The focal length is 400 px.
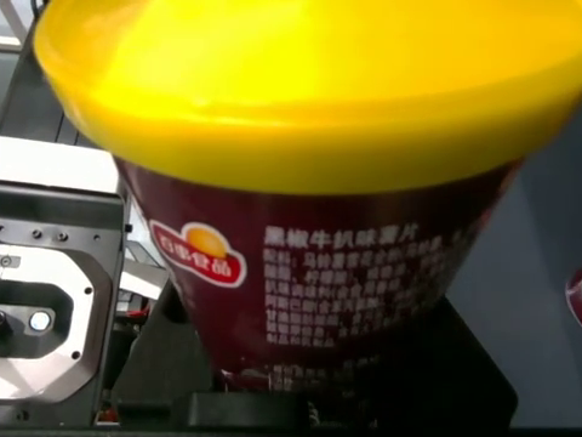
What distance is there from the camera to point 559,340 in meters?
0.314

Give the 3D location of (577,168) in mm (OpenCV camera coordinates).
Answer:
(259, -46, 385)

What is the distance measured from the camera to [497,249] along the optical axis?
1.087 ft

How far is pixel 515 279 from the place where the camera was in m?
0.325

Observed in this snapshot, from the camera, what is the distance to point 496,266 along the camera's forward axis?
0.325 meters

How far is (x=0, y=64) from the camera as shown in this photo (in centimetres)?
136.3

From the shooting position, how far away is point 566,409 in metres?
0.295

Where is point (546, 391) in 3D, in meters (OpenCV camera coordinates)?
(0.179, 0.122, 0.297)

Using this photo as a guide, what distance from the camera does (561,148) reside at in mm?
390

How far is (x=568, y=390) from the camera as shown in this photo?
30.1 centimetres

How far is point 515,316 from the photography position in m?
0.313

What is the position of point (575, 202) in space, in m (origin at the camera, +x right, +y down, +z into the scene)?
(0.246, -0.014, 0.368)
